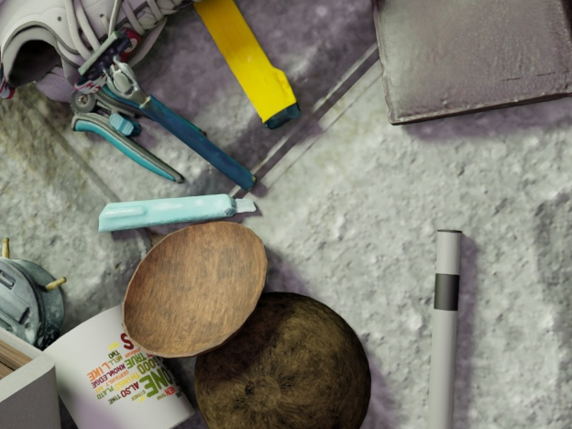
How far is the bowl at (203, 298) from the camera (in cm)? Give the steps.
Edges: (126, 289), (262, 289)
True size across the line of sight ≈ 9.3 cm
Apparent size = 262 - 126 = 136 px
Focal length ≈ 840 px
Depth = focal length × true size / apparent size = 840 × 9.3 / 136 = 57.4 cm
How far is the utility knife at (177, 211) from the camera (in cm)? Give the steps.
Edges: (98, 219), (253, 201)
True size across the line of sight ≈ 11.3 cm
Apparent size = √((253 - 98)² + (219 - 201)²) = 156 px
Depth = focal length × true size / apparent size = 840 × 11.3 / 156 = 60.8 cm
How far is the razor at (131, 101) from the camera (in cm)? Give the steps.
Edges: (115, 30), (244, 188)
True size across the line of sight ≈ 13.8 cm
Apparent size = √((244 - 115)² + (188 - 30)²) = 204 px
Depth = focal length × true size / apparent size = 840 × 13.8 / 204 = 56.8 cm
